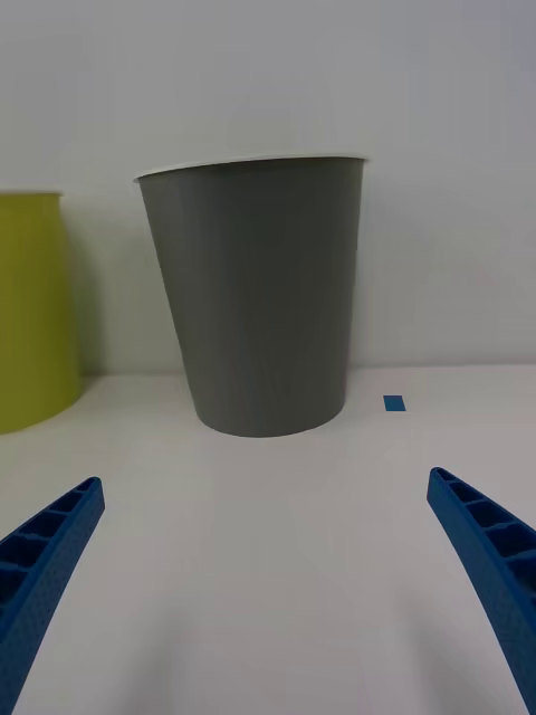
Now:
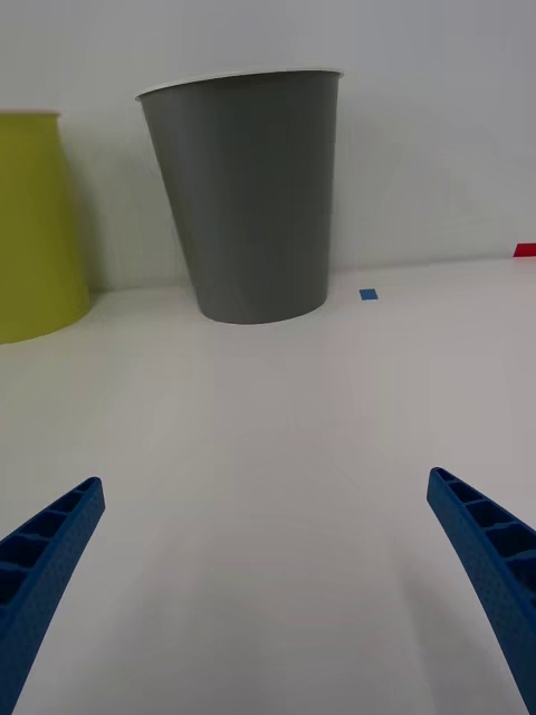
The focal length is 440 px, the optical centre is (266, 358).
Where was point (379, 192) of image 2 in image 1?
[407, 283]
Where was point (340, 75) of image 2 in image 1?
[365, 161]
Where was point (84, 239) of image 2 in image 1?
[82, 319]
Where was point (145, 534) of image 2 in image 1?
out of view
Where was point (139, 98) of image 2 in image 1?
[137, 180]
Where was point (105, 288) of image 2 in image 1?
[100, 371]
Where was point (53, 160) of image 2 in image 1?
[45, 241]
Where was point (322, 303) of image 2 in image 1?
[339, 411]
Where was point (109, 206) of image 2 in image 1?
[111, 286]
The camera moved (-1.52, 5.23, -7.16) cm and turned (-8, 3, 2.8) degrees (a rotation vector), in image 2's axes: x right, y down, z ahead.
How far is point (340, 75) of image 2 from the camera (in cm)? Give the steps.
In image 1: (365, 161)
Lens distortion: small
Without the rotation = (365, 161) rotated by (8, -3, -2.8) degrees = (336, 80)
Shift in y = 80 - 75 = 5 px, too small to triangulate
Depth ≈ 41.6 cm
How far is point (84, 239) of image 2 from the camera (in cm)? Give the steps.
In image 1: (82, 319)
Lens distortion: small
Without the rotation = (82, 319) rotated by (8, -3, -2.8) degrees = (47, 264)
Shift in x = 47 - 84 = -37 px
Pixels from centre = 47 - 266 = -219 px
Depth = (focal length · move right - pixels from centre · move ahead) / shift = (440 · (-1.52) - (-219) · (-7.16)) / (-37) = (-668.8 - 1568.04) / (-37) = -2236.84 / (-37) = 60.5 cm
